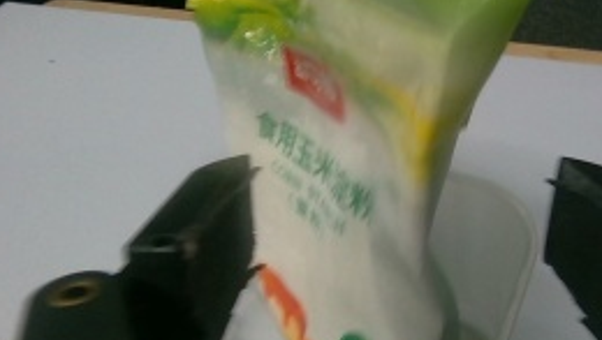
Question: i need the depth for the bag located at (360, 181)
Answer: ~142 millimeters.

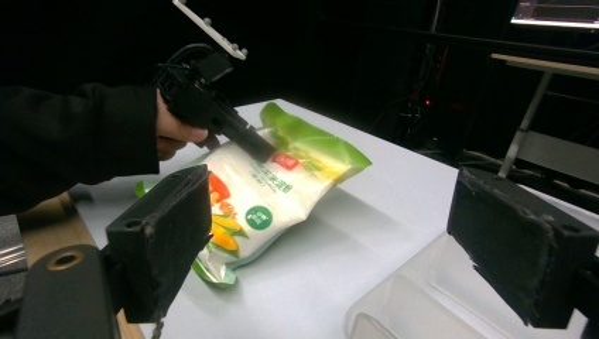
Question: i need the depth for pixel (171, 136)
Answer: ~327 millimeters.

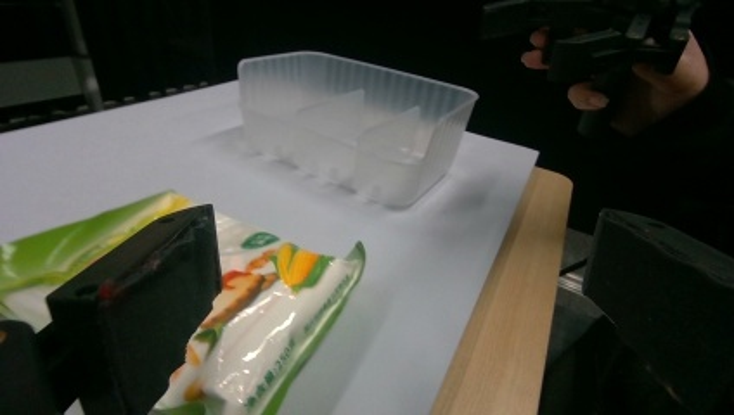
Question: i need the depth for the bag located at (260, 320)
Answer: ~175 millimeters.

